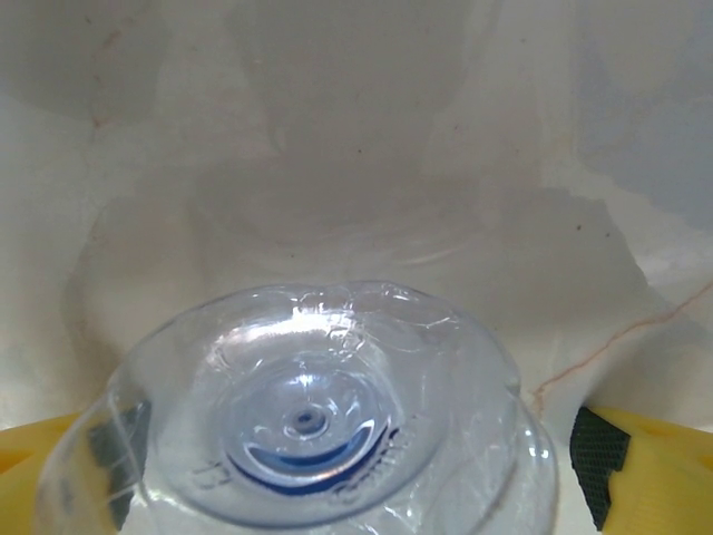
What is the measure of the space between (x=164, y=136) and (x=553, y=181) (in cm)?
5.9

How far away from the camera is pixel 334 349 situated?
0.08m

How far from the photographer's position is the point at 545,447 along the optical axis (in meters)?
0.09

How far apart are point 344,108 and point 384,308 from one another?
3.4 cm

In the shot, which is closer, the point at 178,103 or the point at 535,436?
the point at 178,103

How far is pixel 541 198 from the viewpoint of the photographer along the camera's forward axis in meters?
0.07

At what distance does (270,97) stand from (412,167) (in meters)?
0.02

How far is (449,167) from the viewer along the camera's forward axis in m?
0.07

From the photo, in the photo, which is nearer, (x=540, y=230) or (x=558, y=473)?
(x=540, y=230)

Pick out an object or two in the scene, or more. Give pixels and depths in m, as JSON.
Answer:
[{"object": "bluish cap", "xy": [302, 482], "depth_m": 0.079}]

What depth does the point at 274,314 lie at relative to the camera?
3.09 inches

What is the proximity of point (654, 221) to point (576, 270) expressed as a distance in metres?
0.01

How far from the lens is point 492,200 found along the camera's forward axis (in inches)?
2.70

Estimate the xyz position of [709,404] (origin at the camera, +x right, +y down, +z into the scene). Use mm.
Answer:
(72, 28, 88)

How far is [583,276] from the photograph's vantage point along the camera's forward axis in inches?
2.95

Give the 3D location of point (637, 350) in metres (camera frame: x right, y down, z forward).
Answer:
(0.054, 0.016, 0.082)

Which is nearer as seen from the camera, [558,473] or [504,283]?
[504,283]

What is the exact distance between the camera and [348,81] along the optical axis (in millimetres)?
61
